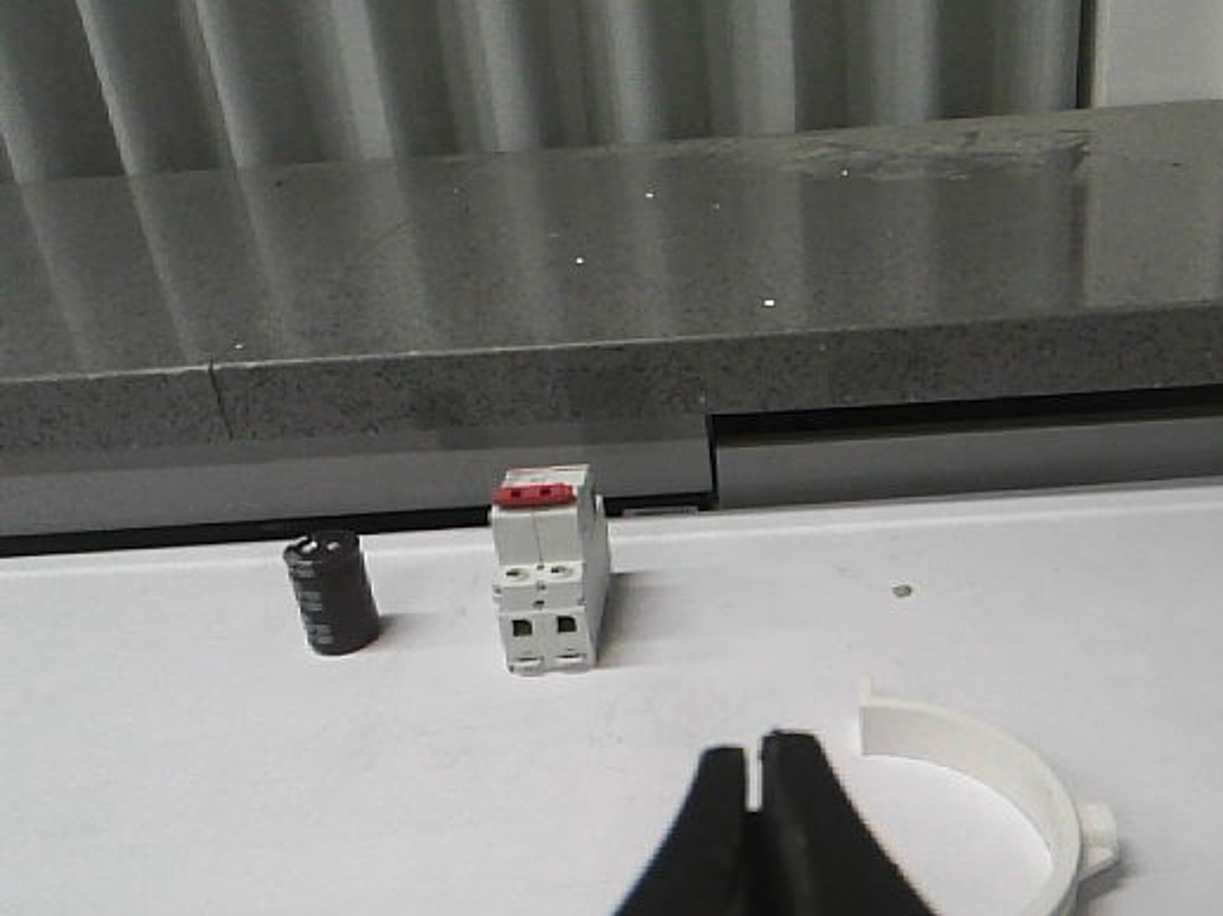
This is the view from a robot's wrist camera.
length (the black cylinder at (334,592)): 5.3 cm
